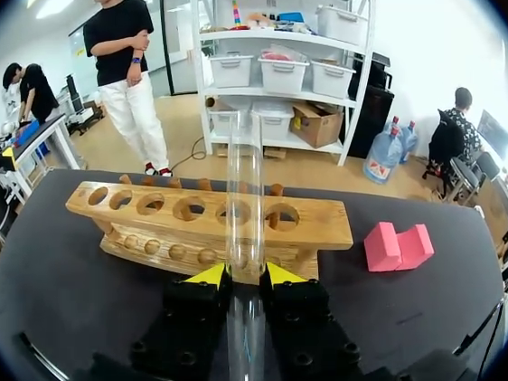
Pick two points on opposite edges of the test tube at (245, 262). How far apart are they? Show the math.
Physical span: about 2.0 cm
Opposite edges: (226, 263), (263, 262)
Span in pixels = sqrt((263 - 226)^2 + (263 - 262)^2) = 37 px
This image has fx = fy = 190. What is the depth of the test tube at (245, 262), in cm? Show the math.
Depth = focal length * physical span / span in pixels = 190 * 2.0 / 37 = 10.3 cm
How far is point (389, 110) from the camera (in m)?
1.190
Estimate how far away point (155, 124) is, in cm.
109.7
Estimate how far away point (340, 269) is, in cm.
17.3
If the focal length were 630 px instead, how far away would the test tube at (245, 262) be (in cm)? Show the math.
Depth = focal length * physical span / span in pixels = 630 * 2.0 / 37 = 34.1 cm
